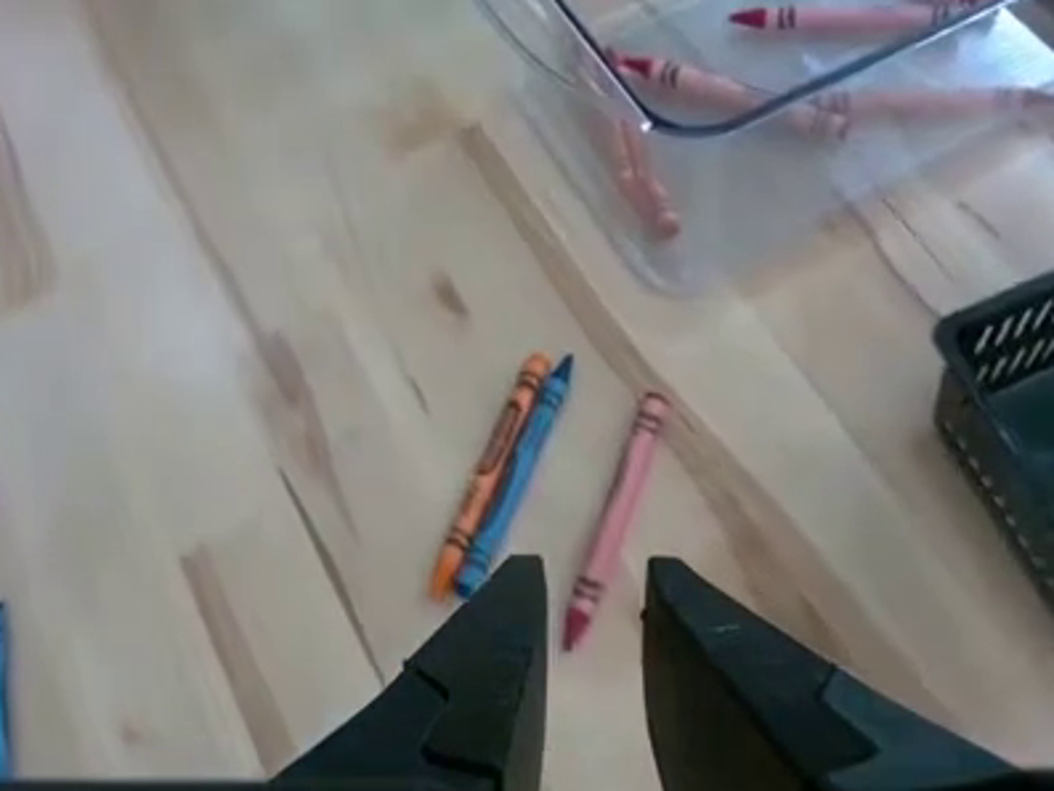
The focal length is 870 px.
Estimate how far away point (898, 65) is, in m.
0.344
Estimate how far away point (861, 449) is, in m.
0.289
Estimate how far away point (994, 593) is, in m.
0.269
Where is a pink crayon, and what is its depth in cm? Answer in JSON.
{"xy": [611, 516], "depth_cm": 28.3}
